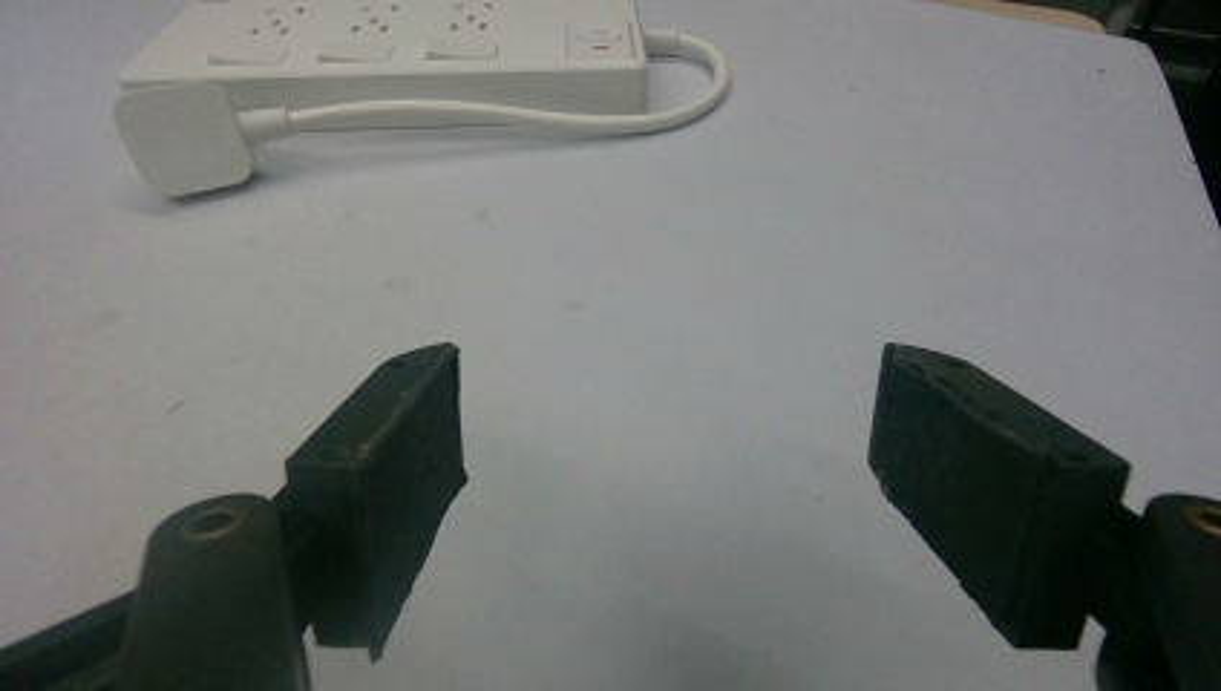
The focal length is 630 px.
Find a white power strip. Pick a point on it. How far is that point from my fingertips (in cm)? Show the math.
Where the fingertips would meet: at (659, 381), depth ~ 11.2 cm
White power strip: at (260, 70), depth ~ 25.0 cm
Ahead = object depth - fingertip depth = 25.0 - 11.2 = 13.8 cm
Right of the fingertips ~ -14.9 cm
Down from the fingertips ~ -11.7 cm
Distance = sqrt(ahead**2 + right**2 + down**2) = sqrt(13.8**2 + (-14.9)**2 + (-11.7)**2) = 23.4 cm
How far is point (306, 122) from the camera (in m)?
0.235
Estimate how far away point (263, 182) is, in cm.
24.0
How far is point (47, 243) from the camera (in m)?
0.216
